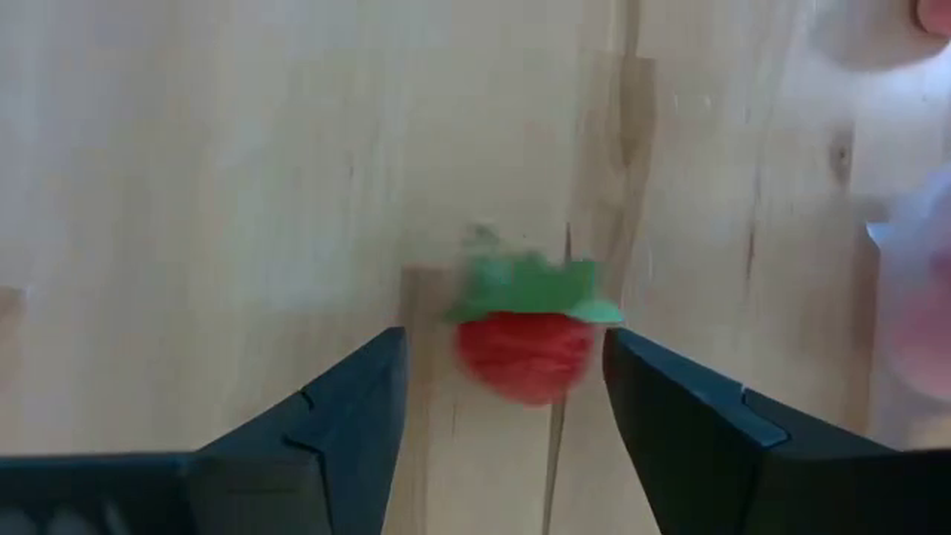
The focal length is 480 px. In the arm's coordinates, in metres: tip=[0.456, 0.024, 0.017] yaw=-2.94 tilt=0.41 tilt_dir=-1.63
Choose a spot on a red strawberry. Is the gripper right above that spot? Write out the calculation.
Red strawberry: at (523, 341)
Spot straight below the gripper: (513, 343)
Offset right in the image ≈ 0.002 m
Offset up in the image ≈ 0.001 m
Image right, in the arm's axes = (cos(yaw), sin(yaw)) = (cos(-2.94), sin(-2.94)) = (-0.980, -0.200)
Image up, in the arm's axes = (-sin(yaw), cos(yaw)) = (0.200, -0.980)
Move = offset right * image right + offset up * image up = 0.002 * (-0.980, -0.200) + 0.001 * (0.200, -0.980) = (-0.002, -0.001) m
Goal = tip + move = (0.456, 0.024) + (-0.002, -0.001) = (0.454, 0.023) m
Distance to move = sqrt((-0.002)^2 + (-0.001)^2) = 0.002 m
Lined up (within 0.02 m)? 0.002 < 0.02, so yes
